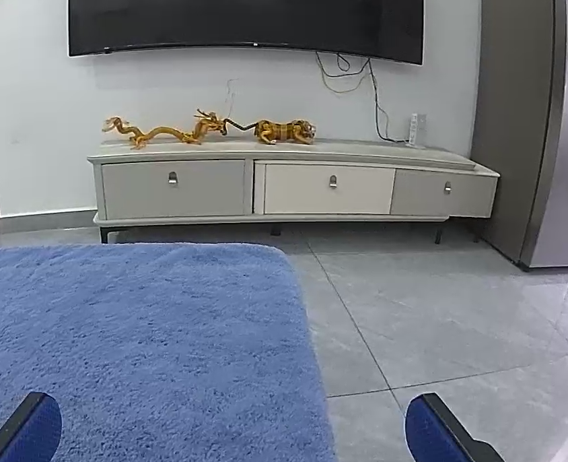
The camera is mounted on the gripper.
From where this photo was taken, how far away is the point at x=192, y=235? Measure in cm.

176

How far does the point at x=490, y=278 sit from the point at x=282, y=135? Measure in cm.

108

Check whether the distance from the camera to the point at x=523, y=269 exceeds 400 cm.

no

